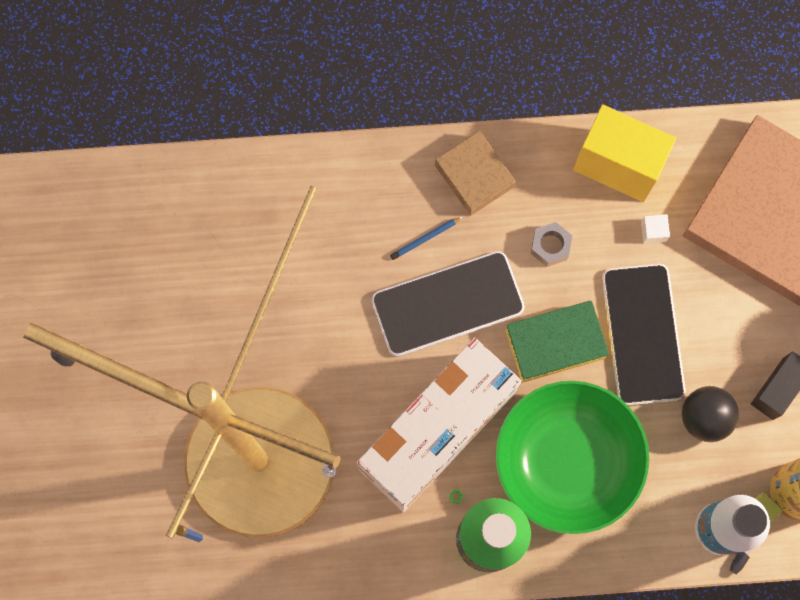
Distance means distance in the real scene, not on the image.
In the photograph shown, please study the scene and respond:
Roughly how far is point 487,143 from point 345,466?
365 mm

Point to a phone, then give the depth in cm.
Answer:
(643, 334), 159.7 cm

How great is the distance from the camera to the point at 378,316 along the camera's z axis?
1600mm

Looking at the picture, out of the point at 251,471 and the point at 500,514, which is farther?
the point at 251,471

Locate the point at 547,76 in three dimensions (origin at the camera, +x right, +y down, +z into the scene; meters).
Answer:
(0.247, -0.374, 2.600)

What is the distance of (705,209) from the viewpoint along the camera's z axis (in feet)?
5.255

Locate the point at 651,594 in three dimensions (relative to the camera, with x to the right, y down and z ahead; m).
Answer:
(0.393, 0.460, 2.431)

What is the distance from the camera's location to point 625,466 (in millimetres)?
1563

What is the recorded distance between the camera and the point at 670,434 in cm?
158.5

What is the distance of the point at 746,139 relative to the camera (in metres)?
1.617

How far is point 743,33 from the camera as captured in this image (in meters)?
2.616

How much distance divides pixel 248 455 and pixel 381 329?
0.812 ft

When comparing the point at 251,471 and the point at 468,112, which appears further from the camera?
the point at 468,112

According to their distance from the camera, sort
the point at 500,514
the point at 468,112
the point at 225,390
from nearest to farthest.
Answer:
the point at 225,390 → the point at 500,514 → the point at 468,112

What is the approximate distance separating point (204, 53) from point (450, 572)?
1.310m

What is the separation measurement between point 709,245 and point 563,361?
0.644 ft

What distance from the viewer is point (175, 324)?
1.606 meters

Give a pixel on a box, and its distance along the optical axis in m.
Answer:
(475, 173), 1.614 m

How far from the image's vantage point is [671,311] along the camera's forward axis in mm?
1602
